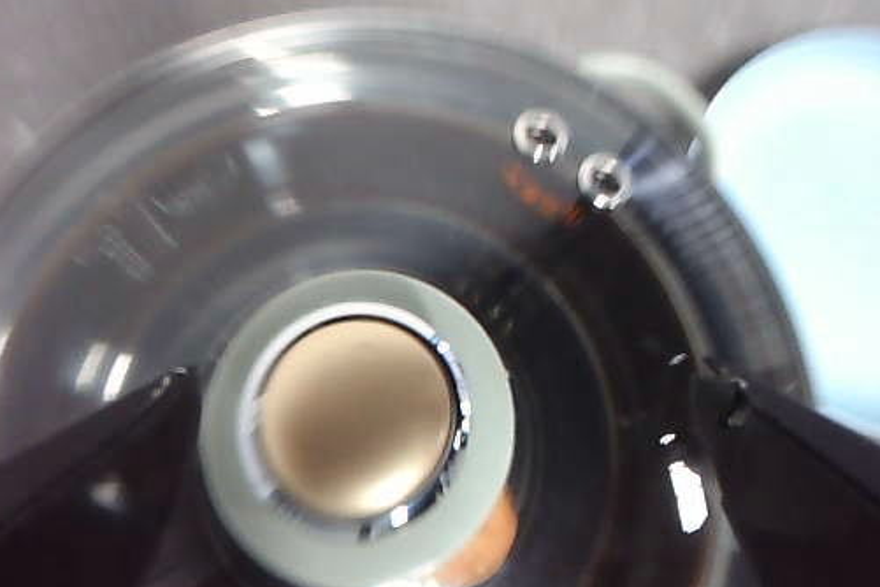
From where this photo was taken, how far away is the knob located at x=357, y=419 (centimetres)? 16.2cm
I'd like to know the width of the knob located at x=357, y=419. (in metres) 0.040m
